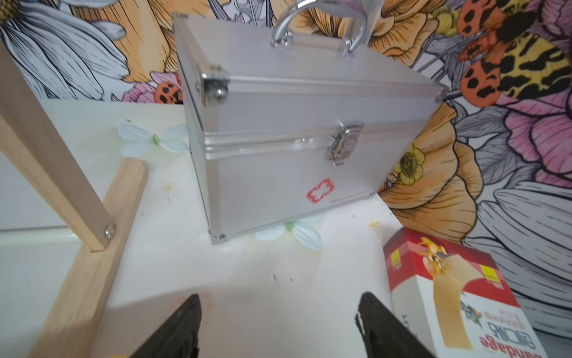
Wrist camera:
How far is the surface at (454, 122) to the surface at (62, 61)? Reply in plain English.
I get 59.6 centimeters.

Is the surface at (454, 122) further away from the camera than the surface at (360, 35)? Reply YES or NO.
YES

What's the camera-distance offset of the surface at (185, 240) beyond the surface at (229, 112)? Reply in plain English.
Something like 9.0 centimeters.

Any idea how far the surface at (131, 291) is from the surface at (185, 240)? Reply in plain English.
About 5.7 centimeters apart.

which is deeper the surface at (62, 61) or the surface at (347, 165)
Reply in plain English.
The surface at (62, 61) is more distant.

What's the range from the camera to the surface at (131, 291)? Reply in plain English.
Roughly 17.3 centimeters.

